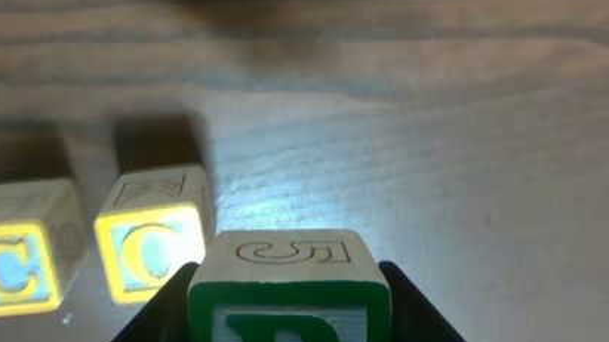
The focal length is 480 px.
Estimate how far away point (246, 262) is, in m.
0.078
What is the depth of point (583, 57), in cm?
16.4
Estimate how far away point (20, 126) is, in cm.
15.7
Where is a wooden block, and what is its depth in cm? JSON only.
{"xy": [288, 290], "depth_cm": 7.0}
